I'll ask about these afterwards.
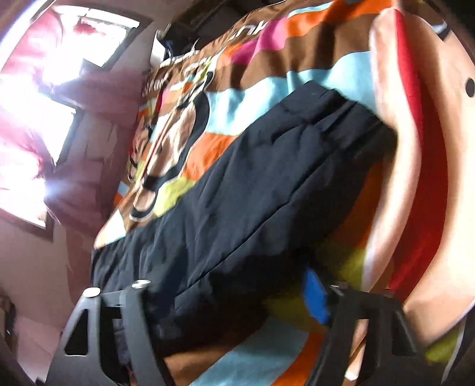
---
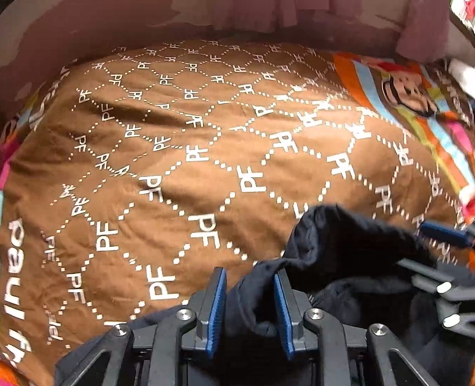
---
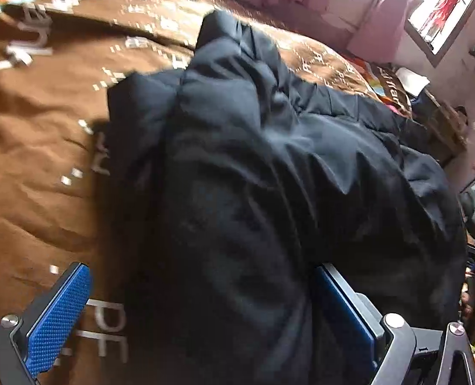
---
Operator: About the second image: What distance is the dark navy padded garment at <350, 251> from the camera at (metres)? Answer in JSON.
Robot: {"answer_m": 0.164}
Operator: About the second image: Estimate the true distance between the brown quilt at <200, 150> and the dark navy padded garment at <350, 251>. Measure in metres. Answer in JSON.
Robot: {"answer_m": 0.196}
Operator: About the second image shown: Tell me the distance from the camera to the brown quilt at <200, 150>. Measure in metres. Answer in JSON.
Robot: {"answer_m": 0.252}
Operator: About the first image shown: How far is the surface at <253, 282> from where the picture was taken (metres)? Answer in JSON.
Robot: {"answer_m": 0.092}
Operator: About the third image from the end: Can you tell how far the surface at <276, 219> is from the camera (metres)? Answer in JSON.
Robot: {"answer_m": 0.086}
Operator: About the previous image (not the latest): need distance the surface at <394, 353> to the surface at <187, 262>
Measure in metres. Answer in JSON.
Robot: {"answer_m": 0.175}
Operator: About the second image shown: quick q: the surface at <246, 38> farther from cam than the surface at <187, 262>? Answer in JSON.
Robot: {"answer": true}
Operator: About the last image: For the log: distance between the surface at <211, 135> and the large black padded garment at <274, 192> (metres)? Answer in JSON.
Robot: {"answer_m": 0.033}
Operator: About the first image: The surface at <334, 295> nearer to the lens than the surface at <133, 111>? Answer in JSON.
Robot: {"answer": true}
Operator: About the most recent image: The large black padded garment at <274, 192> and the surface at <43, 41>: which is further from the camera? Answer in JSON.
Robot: {"answer": "surface at <43, 41>"}
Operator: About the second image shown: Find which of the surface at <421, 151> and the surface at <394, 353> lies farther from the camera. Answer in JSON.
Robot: {"answer": "surface at <421, 151>"}
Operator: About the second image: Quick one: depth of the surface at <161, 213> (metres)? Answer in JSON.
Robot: {"answer_m": 0.205}
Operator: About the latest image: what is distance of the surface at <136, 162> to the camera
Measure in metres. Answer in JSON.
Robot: {"answer_m": 0.113}
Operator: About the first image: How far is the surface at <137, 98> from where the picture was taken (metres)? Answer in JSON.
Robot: {"answer_m": 0.843}
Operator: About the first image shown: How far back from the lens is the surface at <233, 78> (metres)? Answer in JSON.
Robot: {"answer_m": 0.223}
